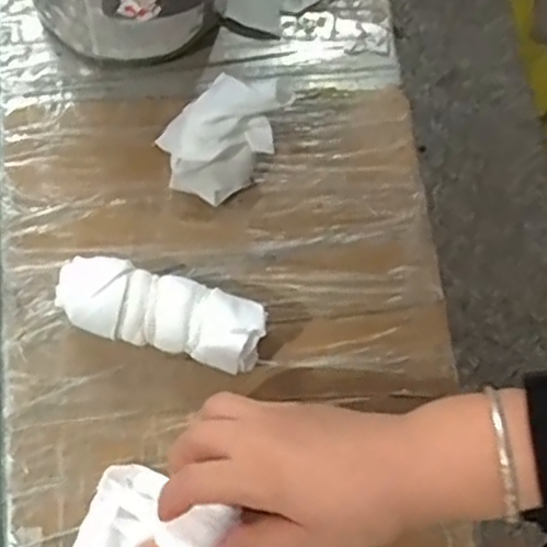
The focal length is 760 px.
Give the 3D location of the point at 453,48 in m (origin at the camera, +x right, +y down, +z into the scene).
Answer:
(0.331, -0.417, 1.432)

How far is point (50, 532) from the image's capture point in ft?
1.346

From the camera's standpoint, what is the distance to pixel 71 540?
16.16 inches

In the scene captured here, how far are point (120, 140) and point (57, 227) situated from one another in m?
0.072

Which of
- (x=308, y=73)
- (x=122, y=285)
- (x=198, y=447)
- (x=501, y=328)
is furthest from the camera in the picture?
(x=501, y=328)

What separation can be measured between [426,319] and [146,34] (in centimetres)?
24.6

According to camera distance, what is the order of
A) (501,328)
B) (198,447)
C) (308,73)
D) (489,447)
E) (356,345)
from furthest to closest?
(501,328)
(308,73)
(356,345)
(198,447)
(489,447)

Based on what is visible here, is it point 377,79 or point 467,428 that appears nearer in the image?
point 467,428

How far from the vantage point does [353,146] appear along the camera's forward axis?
1.640 feet

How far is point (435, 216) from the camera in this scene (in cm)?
126.1

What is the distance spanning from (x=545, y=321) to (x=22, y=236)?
953mm

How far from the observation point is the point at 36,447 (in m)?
0.423

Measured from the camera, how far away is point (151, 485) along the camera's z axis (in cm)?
41.6

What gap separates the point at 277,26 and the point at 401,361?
0.240m

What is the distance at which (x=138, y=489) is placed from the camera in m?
0.414

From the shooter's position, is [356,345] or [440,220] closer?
[356,345]

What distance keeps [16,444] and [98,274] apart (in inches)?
4.29

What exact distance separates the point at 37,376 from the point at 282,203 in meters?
0.184

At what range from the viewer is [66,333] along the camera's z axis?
1.447 feet

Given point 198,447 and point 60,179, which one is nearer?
point 198,447

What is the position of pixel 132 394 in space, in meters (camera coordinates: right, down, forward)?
(-0.083, 0.071, 0.438)

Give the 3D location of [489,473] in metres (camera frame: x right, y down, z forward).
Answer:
(0.091, 0.085, 0.331)

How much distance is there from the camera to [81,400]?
43.4cm
